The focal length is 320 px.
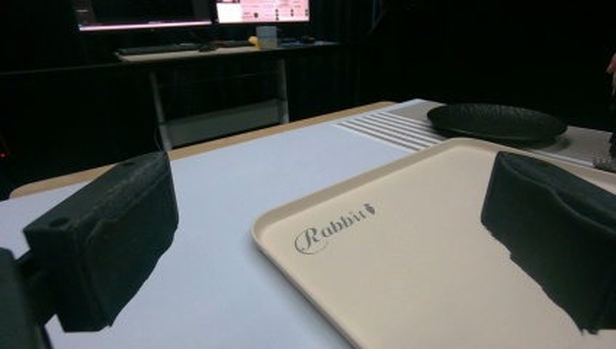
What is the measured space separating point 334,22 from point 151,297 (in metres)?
1.993

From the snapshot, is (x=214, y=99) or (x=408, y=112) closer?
(x=408, y=112)

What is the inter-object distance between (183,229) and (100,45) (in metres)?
1.472

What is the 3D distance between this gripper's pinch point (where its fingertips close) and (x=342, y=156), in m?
0.364

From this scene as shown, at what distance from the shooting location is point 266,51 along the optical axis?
1367 mm

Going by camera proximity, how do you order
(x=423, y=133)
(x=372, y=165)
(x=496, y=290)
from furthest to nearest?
1. (x=423, y=133)
2. (x=372, y=165)
3. (x=496, y=290)

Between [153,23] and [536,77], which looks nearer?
[536,77]

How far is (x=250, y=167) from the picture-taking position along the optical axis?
44.5 centimetres

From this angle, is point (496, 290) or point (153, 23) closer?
point (496, 290)

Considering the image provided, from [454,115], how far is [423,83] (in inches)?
22.31

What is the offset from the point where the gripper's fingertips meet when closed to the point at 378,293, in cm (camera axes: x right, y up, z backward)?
(4.1, -8.4, -11.8)

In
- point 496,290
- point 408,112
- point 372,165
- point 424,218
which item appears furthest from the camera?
point 408,112

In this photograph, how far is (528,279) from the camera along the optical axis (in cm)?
23.6

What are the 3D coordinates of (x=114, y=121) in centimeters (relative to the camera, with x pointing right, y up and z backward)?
(-95.2, 26.1, -153.6)

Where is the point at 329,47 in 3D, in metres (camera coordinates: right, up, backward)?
(0.100, 0.614, -1.517)

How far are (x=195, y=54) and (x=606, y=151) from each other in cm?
131.2

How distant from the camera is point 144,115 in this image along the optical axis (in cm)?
159.6

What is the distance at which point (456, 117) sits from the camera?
0.592 m

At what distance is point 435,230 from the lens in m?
0.295

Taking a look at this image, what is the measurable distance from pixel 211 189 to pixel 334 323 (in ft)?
0.802

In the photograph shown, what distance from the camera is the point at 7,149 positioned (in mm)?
1383

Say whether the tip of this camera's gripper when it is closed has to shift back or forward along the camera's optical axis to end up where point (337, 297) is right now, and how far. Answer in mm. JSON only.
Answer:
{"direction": "forward", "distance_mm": 116}

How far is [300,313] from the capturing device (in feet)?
0.715

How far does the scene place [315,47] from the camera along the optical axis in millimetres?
1483

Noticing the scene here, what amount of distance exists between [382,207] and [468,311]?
13.9cm

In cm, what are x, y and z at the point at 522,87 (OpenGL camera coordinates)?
(52.0, 21.1, -75.9)

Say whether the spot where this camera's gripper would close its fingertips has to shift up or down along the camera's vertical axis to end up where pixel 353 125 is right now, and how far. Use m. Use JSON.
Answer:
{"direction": "up", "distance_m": 0.096}
